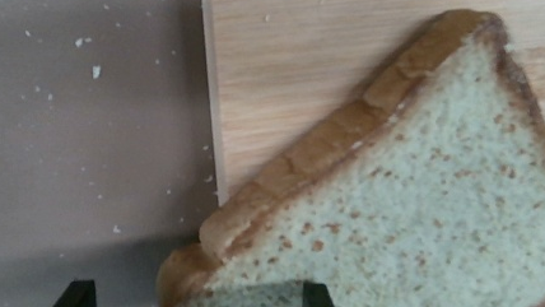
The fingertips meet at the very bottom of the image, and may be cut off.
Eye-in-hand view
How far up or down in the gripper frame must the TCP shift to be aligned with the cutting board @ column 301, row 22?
Looks like 9.2 cm up.

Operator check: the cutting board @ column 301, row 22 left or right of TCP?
Going by the photo, right.

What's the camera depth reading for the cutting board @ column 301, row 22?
14.5 cm or so.

